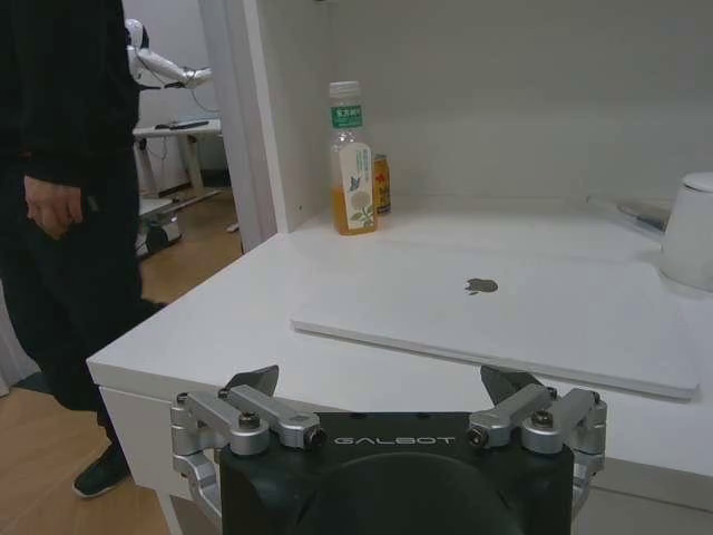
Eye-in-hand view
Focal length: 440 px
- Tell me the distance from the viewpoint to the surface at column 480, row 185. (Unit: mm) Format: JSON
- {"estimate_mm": 770}
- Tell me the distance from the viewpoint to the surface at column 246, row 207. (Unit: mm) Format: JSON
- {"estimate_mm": 954}
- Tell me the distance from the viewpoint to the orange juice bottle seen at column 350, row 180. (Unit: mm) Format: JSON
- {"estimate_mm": 596}
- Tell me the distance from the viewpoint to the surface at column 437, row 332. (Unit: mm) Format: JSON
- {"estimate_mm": 354}
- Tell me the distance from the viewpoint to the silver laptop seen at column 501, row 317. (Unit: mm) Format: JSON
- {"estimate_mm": 369}
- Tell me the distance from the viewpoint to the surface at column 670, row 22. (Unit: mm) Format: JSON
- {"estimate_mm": 599}
